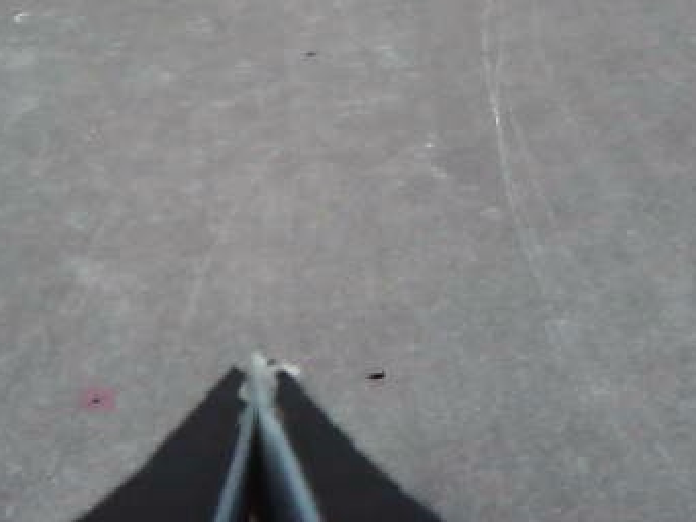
* **point (550, 394) camera depth (centimetres):** 29.0
* **Euclidean point (560, 227)–point (27, 37) (centimetres):** 33.5
* **point (117, 198) distance from viewpoint (centimetres):** 38.2
